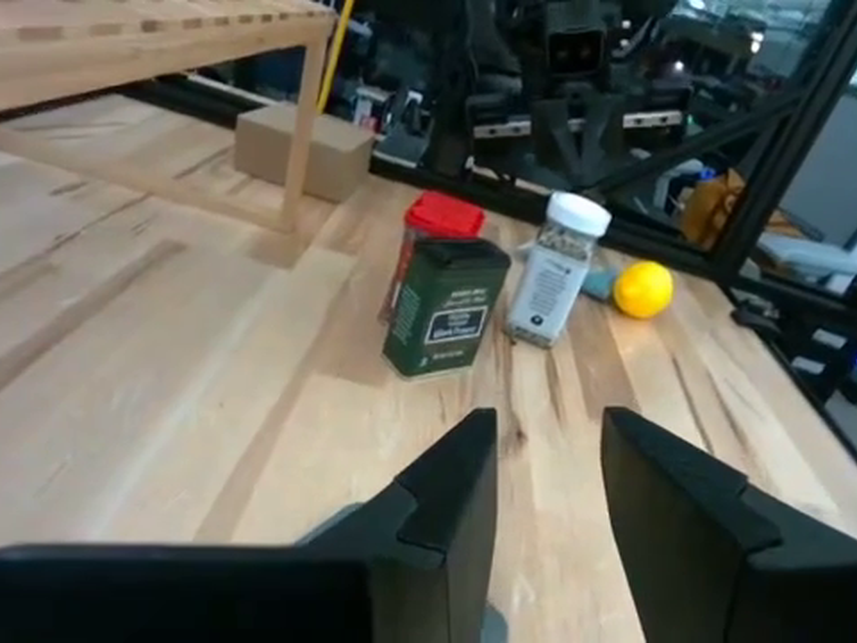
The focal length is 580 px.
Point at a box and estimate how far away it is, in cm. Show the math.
Location: (449, 309)
Edges: (422, 376), (468, 239)
Apparent size = √((468 - 422)² + (376 - 239)²) = 145 px
True size ≈ 9.1 cm
Depth = focal length × true size / apparent size = 580 × 9.1 / 145 = 36.4 cm
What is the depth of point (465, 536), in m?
0.065
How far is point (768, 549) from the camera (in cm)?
5.5
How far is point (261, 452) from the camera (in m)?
0.283
